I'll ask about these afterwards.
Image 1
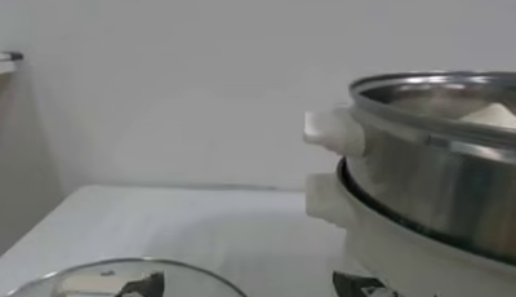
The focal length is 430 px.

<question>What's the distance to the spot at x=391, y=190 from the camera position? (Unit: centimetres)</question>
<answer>29 cm</answer>
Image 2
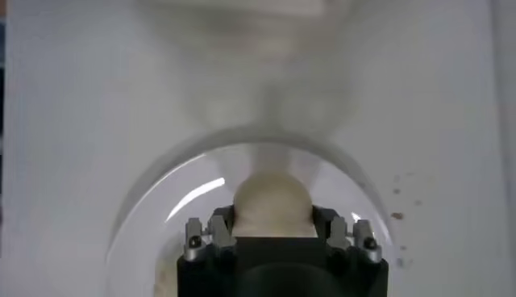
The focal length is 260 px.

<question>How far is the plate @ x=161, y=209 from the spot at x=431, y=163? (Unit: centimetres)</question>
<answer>35 cm</answer>
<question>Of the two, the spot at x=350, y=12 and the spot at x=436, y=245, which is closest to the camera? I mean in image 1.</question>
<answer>The spot at x=436, y=245</answer>
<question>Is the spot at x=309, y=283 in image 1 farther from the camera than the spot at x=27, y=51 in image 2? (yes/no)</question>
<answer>Yes</answer>
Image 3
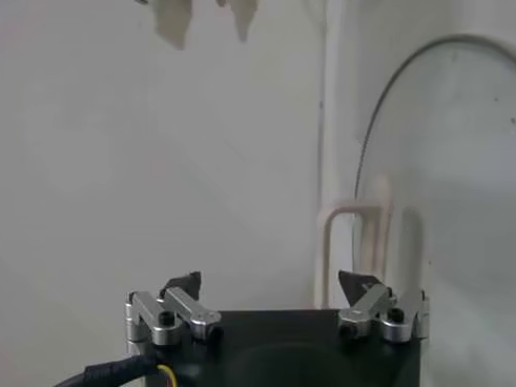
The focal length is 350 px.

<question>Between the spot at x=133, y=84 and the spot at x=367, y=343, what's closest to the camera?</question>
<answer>The spot at x=367, y=343</answer>
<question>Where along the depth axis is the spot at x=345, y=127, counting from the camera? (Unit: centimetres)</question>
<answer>45 cm</answer>
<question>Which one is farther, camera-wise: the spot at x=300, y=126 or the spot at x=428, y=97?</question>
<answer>The spot at x=300, y=126</answer>
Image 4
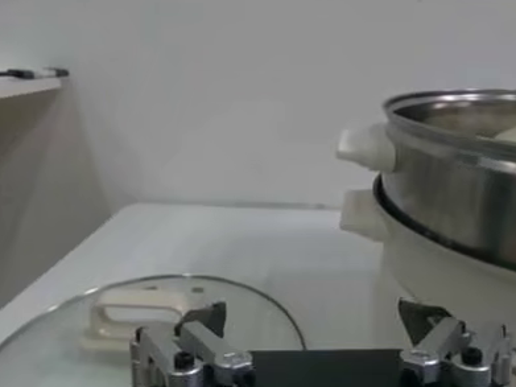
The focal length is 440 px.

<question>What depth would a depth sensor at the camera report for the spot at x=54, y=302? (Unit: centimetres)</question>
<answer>49 cm</answer>
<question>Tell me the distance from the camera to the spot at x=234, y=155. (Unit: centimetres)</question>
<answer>72 cm</answer>
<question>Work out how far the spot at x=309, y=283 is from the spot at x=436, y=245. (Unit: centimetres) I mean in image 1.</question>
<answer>23 cm</answer>
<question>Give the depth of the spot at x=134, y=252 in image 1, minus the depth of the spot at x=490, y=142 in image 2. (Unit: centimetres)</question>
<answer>16 cm</answer>
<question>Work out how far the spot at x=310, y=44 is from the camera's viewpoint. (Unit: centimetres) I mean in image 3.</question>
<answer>59 cm</answer>
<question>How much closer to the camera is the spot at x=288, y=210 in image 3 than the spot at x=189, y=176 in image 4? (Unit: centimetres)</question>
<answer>11 cm</answer>
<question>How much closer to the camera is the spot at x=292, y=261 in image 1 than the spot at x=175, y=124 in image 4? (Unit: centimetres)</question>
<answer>21 cm</answer>
